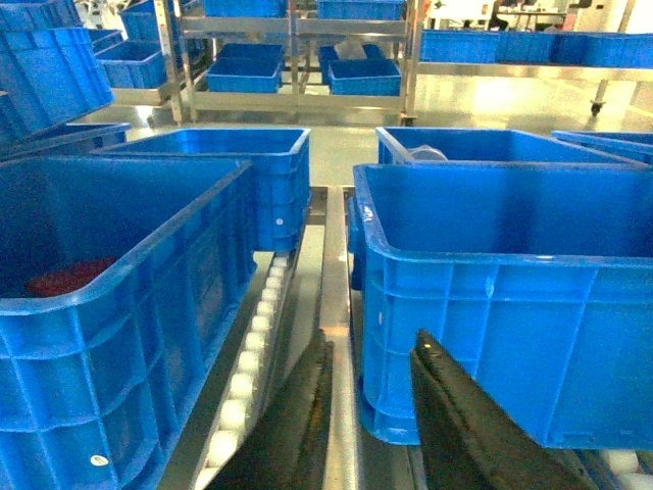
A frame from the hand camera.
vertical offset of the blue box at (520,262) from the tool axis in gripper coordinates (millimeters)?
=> down: 66 mm
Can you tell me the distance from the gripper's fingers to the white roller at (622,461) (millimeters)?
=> 350 mm
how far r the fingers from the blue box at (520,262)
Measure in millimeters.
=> 189 mm
